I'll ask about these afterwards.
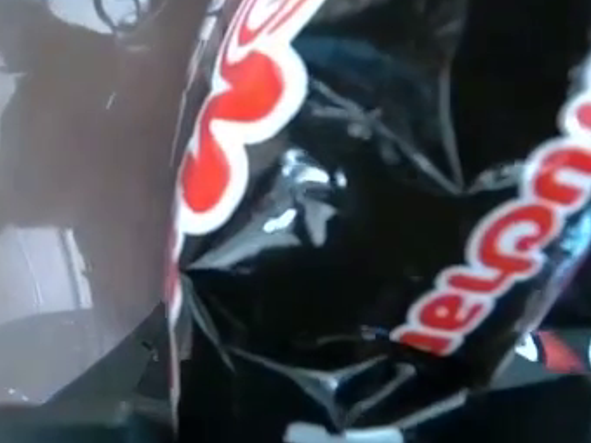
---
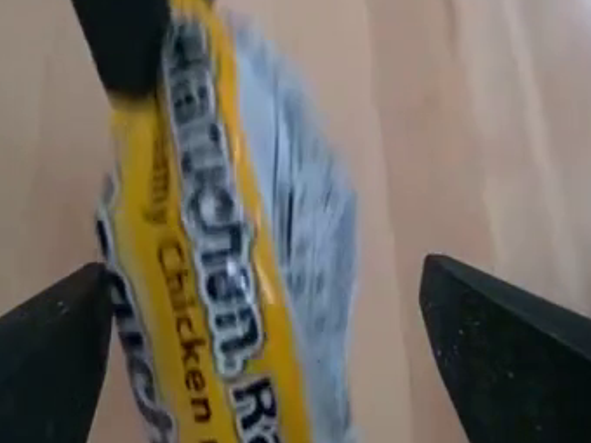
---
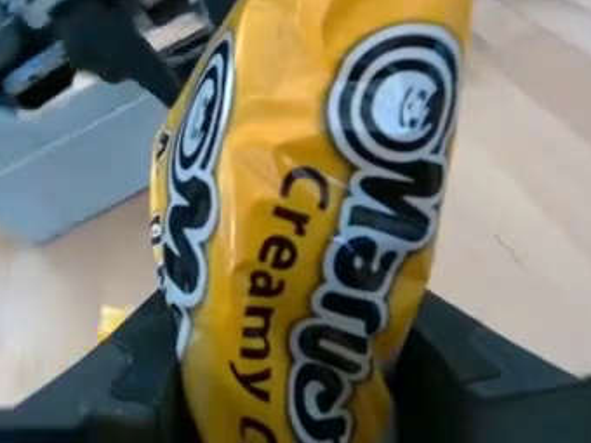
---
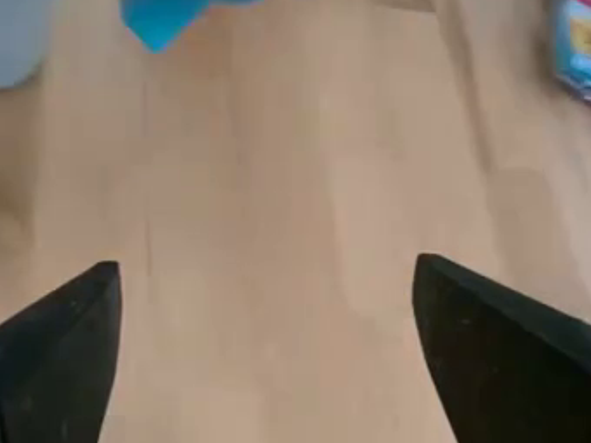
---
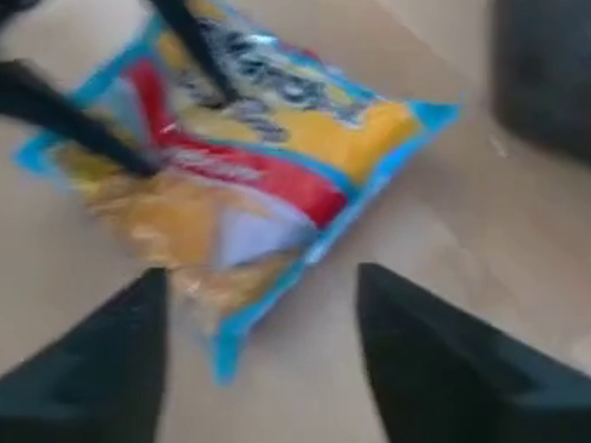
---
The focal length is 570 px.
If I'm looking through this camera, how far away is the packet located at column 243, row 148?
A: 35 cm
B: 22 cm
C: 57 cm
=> B
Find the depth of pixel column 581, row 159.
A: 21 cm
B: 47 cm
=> A
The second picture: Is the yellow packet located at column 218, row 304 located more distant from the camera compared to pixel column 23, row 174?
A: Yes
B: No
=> B
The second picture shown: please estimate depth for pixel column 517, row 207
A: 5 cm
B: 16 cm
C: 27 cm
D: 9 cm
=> C
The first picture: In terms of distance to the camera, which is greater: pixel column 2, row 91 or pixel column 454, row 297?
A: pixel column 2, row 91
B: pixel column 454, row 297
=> A
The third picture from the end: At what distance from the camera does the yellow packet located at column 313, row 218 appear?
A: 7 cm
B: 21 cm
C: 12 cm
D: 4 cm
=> A
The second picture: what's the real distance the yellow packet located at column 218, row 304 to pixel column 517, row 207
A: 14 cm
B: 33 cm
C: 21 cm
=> C
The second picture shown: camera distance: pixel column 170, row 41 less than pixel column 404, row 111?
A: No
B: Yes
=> B
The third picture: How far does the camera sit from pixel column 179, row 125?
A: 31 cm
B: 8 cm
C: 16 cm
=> B
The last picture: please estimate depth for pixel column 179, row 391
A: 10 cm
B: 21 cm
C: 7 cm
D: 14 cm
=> B
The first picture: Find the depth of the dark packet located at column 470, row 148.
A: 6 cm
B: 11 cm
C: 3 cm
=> A
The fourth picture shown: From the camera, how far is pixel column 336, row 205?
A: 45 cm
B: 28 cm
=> B
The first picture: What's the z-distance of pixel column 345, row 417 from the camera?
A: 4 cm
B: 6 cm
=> B
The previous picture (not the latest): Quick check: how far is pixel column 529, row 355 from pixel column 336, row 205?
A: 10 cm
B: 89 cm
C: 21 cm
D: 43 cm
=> C
